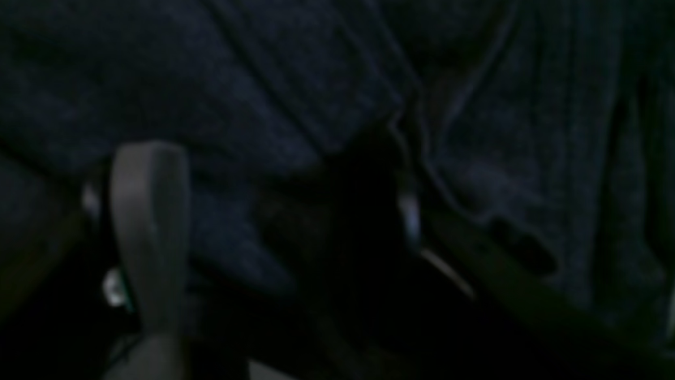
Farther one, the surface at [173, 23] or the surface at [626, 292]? the surface at [626, 292]
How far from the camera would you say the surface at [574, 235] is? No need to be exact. 10 centimetres
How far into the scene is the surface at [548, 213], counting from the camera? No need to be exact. 10 centimetres
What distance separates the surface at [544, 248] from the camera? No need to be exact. 10 centimetres
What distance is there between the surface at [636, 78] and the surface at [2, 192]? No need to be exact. 15 centimetres
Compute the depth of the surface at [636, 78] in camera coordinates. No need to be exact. 12 centimetres
